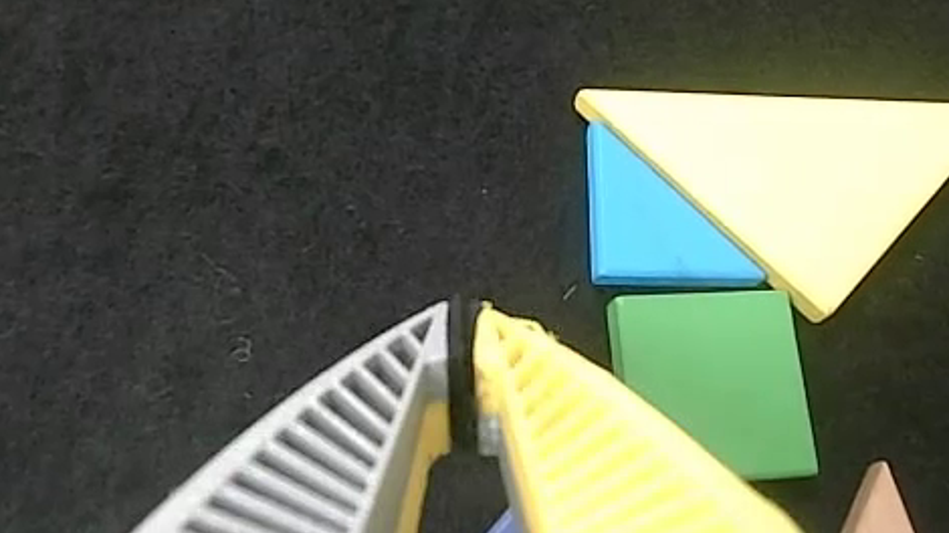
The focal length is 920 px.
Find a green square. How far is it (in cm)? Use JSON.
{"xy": [713, 356], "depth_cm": 17.5}
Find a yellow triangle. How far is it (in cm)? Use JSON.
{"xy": [810, 182], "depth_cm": 19.2}
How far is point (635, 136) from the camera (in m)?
0.193
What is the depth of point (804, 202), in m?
0.191
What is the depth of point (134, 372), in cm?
17.2
